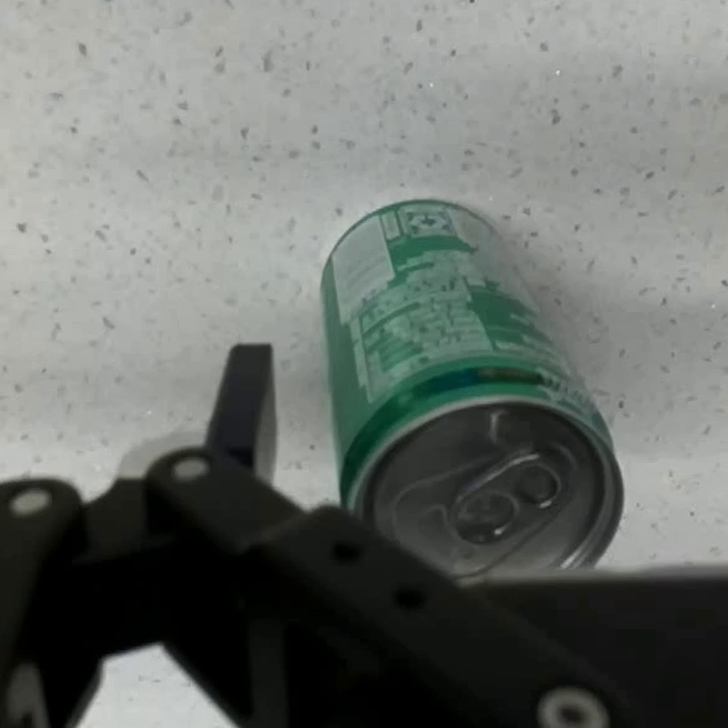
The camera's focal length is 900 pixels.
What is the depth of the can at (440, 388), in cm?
19.2
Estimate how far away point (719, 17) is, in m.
0.24
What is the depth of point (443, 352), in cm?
18.0
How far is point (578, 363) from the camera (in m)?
0.29
